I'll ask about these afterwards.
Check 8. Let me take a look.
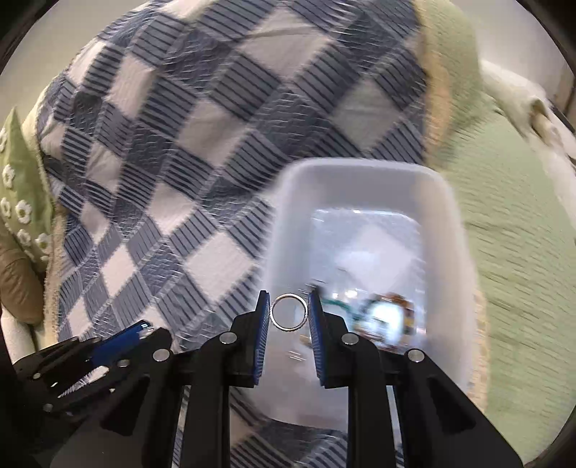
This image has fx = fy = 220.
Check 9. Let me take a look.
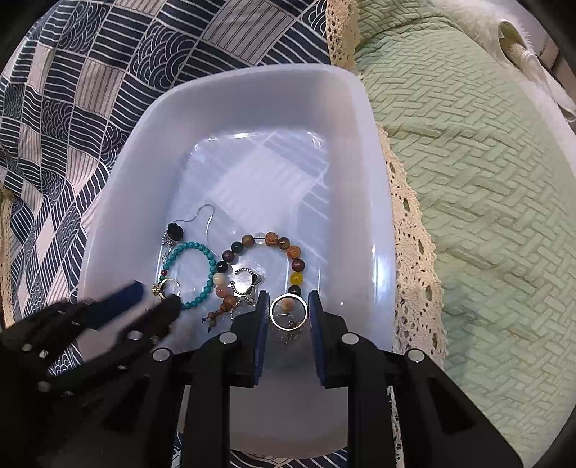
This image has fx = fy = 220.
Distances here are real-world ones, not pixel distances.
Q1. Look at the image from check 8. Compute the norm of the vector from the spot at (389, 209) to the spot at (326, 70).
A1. Approximately 200mm.

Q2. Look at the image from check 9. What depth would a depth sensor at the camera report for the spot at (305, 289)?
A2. Approximately 160mm.

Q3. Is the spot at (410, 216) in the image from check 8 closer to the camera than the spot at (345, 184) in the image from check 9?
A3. No.

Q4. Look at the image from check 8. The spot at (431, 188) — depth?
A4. Approximately 225mm.

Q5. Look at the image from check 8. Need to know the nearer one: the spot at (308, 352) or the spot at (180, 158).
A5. The spot at (308, 352).

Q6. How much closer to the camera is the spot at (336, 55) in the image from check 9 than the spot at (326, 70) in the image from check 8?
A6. 41mm.

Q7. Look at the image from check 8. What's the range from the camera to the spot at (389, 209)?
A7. Approximately 281mm.

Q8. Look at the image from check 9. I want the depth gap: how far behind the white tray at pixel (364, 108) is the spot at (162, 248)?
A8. Approximately 58mm.

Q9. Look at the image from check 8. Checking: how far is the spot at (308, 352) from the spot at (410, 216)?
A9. Approximately 219mm.

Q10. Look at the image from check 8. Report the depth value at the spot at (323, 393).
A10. Approximately 196mm.

